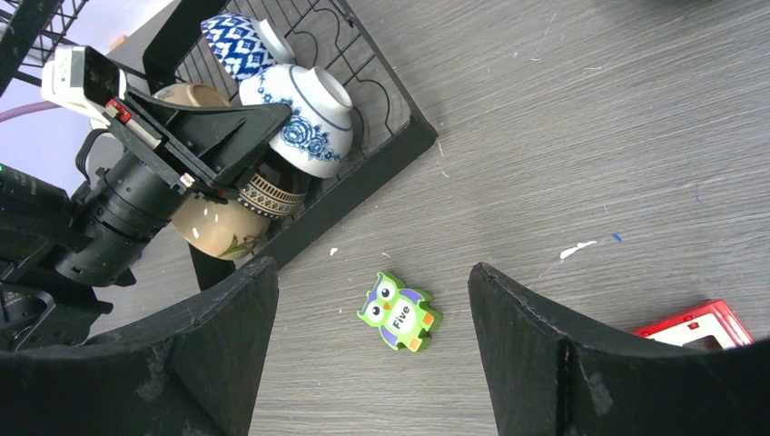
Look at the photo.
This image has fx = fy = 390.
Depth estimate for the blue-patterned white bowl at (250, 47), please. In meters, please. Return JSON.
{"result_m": 0.389}
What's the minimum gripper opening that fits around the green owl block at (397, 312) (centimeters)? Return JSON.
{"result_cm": 6.6}
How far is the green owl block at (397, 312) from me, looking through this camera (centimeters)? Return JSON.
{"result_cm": 35.0}
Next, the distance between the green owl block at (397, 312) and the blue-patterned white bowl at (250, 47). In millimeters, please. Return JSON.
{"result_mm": 296}
